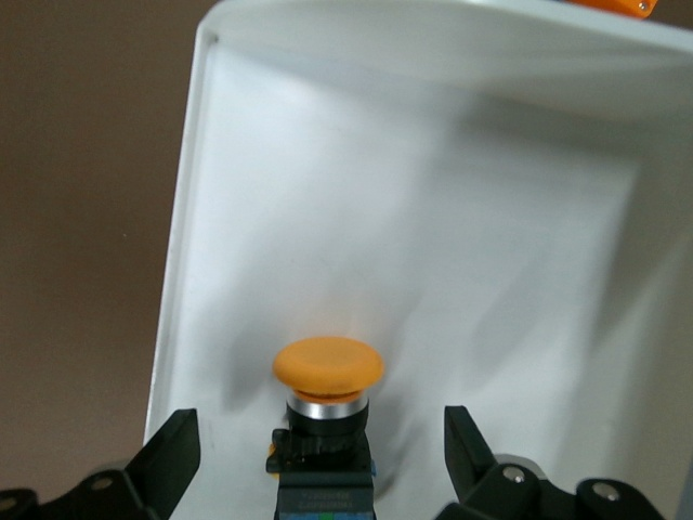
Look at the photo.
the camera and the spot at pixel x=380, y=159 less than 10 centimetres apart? nope
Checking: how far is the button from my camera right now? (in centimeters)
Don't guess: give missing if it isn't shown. Along the camera's viewing axis, the button is 13.3 centimetres out.
